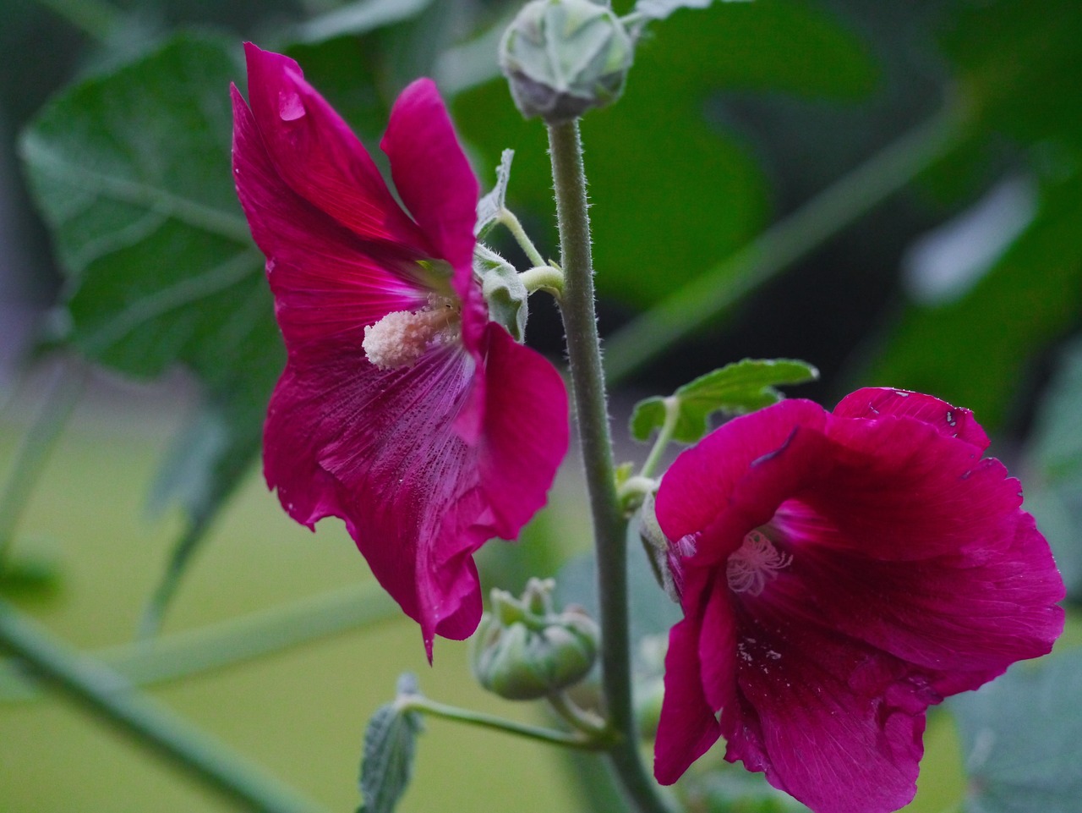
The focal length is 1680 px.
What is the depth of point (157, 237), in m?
0.438
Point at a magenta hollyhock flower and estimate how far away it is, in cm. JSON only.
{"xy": [389, 347], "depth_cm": 27.3}
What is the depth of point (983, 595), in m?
0.251
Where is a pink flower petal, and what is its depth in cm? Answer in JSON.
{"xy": [313, 252], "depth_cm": 27.3}
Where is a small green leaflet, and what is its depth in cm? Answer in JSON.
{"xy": [719, 395], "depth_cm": 29.2}
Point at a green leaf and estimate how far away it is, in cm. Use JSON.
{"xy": [165, 250], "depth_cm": 44.0}
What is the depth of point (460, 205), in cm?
23.3
